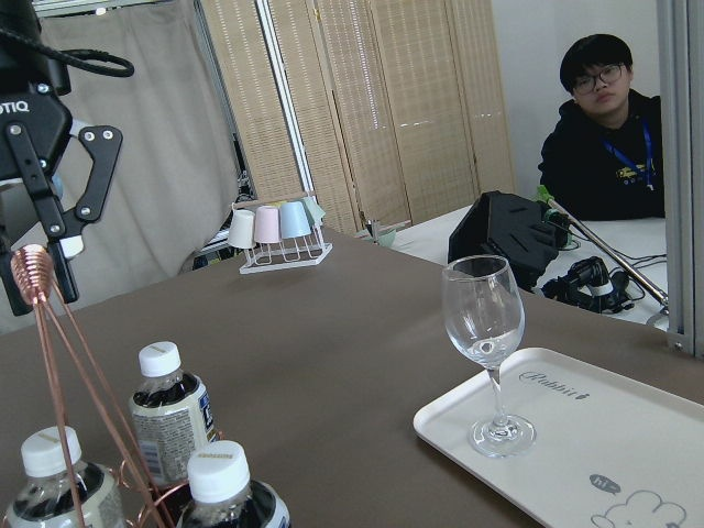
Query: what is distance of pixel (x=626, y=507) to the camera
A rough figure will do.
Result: 17 in
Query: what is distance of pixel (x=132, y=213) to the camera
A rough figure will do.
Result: 75 in
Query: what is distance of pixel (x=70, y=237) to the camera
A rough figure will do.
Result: 12 in
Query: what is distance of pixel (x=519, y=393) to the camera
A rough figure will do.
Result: 24 in
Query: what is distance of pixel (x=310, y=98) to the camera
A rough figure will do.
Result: 77 in
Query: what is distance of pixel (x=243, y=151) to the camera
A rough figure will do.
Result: 79 in
